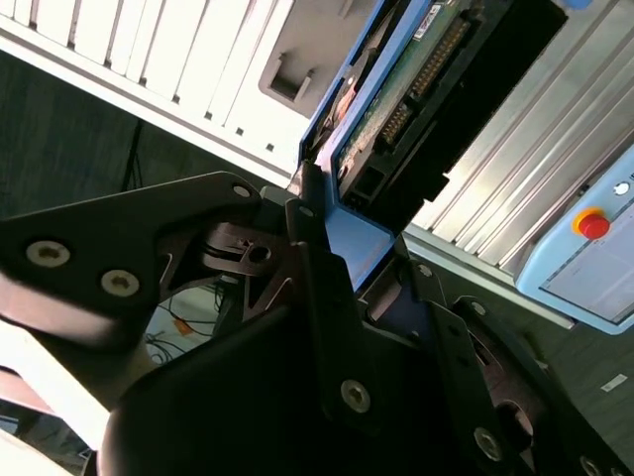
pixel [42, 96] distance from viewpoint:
125.1 centimeters
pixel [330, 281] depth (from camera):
9.3 centimeters
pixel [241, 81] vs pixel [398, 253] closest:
pixel [398, 253]
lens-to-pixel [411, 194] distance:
13.4 centimeters
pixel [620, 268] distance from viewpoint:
51.0 centimeters
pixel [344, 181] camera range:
14.2 centimeters
